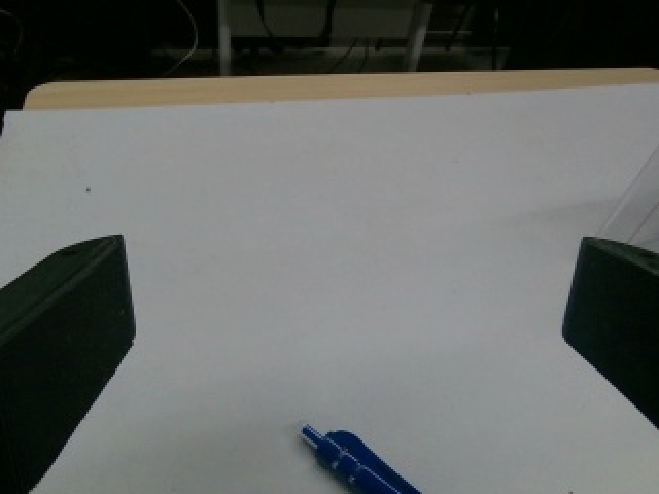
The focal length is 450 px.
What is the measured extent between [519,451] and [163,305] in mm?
174

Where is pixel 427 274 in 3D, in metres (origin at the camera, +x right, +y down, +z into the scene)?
(0.056, 0.016, 0.258)

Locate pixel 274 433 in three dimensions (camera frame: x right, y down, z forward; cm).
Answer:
(-2.2, 7.6, 18.1)

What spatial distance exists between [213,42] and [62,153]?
59.10 inches

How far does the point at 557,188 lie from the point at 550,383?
18.1 centimetres

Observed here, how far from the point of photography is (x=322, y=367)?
0.206 m

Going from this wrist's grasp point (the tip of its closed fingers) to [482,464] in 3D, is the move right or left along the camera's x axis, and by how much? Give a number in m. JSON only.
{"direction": "right", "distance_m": 0.055}

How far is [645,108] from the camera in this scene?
0.478m

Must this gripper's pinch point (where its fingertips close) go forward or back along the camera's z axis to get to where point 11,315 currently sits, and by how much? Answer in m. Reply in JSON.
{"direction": "back", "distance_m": 0.053}

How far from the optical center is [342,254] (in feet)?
0.858

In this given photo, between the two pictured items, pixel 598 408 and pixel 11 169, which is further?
pixel 11 169

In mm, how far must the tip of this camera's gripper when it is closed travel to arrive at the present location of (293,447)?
105

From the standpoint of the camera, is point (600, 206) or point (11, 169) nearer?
point (11, 169)

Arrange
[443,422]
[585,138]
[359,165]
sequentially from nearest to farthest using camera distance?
[443,422] → [359,165] → [585,138]

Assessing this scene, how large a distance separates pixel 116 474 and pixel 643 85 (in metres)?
0.642

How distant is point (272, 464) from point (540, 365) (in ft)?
0.454

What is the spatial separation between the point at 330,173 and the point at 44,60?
169.8 centimetres

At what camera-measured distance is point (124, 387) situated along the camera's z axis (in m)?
0.185

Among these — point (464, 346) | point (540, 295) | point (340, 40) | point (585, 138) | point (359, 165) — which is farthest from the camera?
point (340, 40)

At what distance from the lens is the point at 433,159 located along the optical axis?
1.147 feet

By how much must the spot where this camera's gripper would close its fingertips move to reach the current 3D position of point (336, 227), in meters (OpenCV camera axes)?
(-0.003, -0.014, 0.166)

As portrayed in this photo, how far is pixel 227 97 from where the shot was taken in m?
0.421

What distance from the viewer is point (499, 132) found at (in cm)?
39.7

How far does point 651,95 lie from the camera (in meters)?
0.507

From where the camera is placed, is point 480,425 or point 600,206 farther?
point 600,206

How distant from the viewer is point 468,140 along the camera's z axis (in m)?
0.378

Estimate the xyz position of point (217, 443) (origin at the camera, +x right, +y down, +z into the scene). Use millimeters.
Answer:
(-44, 77, 174)
